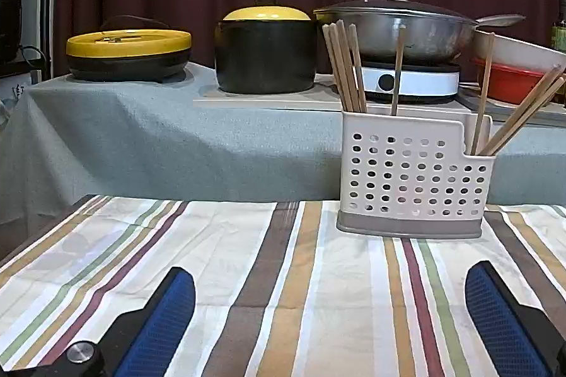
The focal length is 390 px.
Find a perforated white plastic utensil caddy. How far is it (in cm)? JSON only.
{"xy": [410, 180], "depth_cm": 44.1}
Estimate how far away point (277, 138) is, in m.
0.613
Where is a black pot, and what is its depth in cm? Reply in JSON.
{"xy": [266, 44], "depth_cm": 68.9}
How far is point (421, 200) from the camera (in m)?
0.447
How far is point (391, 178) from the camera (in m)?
0.443
